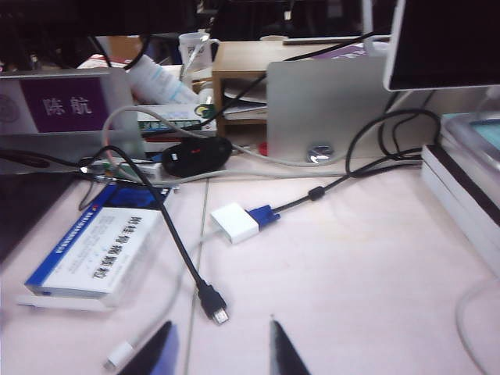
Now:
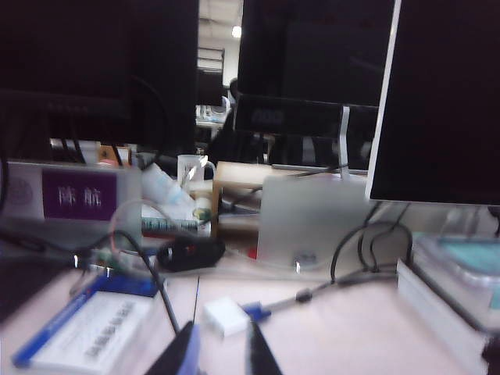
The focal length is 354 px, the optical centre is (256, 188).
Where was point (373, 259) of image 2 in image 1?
[396, 146]
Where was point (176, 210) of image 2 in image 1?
[177, 109]
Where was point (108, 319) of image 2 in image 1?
[114, 238]
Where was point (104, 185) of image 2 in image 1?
[89, 92]
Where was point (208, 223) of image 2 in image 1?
[214, 120]
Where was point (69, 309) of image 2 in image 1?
[77, 229]
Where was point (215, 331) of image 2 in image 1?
[223, 239]
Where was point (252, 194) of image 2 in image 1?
[259, 82]
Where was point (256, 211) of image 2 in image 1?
[263, 102]
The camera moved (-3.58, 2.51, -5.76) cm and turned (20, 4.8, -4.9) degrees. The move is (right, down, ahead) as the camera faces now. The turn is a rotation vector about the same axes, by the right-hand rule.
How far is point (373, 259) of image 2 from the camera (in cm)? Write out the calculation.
Same point in image 1: (396, 146)
Lens distortion: small
Without the rotation = (396, 146) rotated by (-20, -4.8, 4.9) degrees = (363, 282)
Shift in y = 282 - 259 = 23 px
Pixels from centre = 282 - 188 = 94 px
Depth = (focal length · move down - pixels from centre · move ahead) / shift = (354 · 2.51 - 94 · (-5.76)) / 23 = (888.54 - (-541.44)) / 23 = 1429.98 / 23 = 62.2 cm
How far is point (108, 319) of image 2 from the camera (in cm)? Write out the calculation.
Same point in image 1: (114, 238)
Lens distortion: small
Without the rotation = (114, 238) rotated by (-20, -4.8, 4.9) degrees = (48, 365)
Shift in x = 48 - 108 = -60 px
Pixels from centre = 48 - 256 = -208 px
Depth = (focal length · move right - pixels from centre · move ahead) / shift = (354 · (-3.58) - (-208) · (-5.76)) / (-60) = (-1267.32 - 1198.08) / (-60) = -2465.4 / (-60) = 41.1 cm
